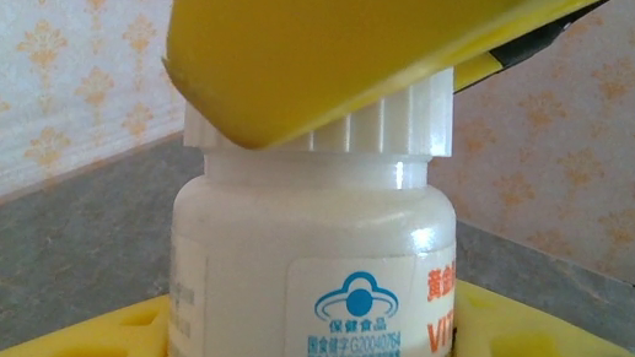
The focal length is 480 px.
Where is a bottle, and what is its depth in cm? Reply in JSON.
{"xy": [310, 253], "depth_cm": 5.5}
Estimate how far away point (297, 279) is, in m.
0.06
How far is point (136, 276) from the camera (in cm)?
44.6
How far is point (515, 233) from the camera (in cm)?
69.8
